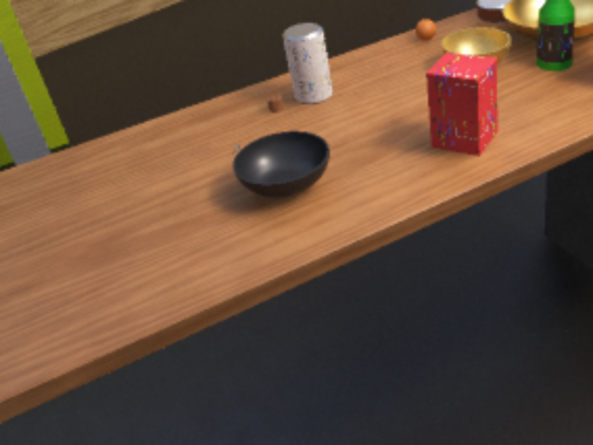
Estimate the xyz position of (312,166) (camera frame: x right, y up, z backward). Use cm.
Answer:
(2.3, 8.2, -94.7)

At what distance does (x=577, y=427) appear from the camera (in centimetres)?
136.5

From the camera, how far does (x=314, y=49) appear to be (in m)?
1.058

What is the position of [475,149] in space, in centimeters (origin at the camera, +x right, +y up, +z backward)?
(24.8, 10.2, -90.5)

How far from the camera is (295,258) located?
80.8 cm

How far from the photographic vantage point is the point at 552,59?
1055 mm

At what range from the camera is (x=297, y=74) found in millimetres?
1087

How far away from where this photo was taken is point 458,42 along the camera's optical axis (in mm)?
1150

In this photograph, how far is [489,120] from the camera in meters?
0.908

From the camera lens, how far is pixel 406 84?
1119 mm

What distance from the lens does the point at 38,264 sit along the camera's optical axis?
0.893 m

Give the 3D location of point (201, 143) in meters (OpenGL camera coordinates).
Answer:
(-0.152, 0.129, -1.077)
